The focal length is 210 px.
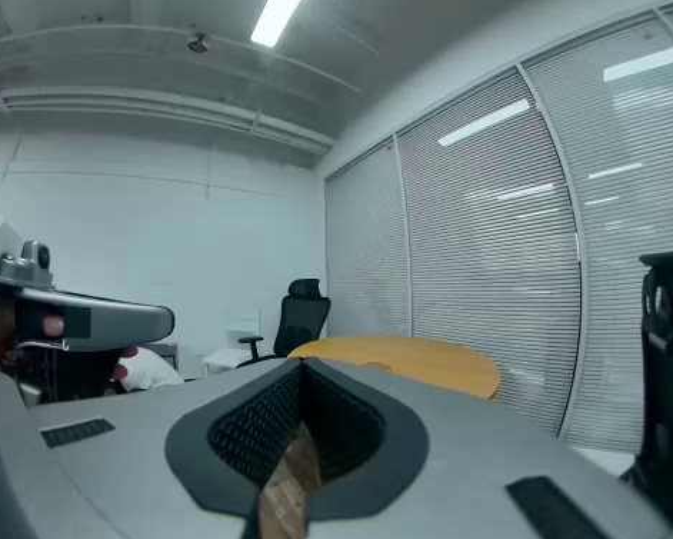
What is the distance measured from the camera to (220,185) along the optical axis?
6.128 feet

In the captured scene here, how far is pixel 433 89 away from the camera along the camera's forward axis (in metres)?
1.207

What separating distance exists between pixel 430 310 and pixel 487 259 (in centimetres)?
48.2

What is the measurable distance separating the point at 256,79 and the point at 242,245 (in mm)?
1681

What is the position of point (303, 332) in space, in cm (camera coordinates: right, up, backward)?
(-25.1, -49.7, -165.7)

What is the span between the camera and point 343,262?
2085 millimetres

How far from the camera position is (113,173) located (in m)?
1.270

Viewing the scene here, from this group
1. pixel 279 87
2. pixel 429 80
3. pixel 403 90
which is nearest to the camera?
pixel 429 80

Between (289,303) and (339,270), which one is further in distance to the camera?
(339,270)

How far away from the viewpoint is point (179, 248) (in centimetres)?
164.9

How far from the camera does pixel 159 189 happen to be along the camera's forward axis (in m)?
1.535

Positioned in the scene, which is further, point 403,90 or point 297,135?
point 297,135

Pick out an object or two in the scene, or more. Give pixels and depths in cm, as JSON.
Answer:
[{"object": "desk", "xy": [425, 365], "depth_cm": 86.6}]

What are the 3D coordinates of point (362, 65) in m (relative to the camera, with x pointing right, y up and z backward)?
(0.331, 2.094, -1.690)

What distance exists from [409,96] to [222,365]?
252.5 centimetres

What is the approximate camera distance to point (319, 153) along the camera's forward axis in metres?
2.285

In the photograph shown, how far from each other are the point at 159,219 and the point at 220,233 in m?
0.601

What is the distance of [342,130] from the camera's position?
80.29 inches
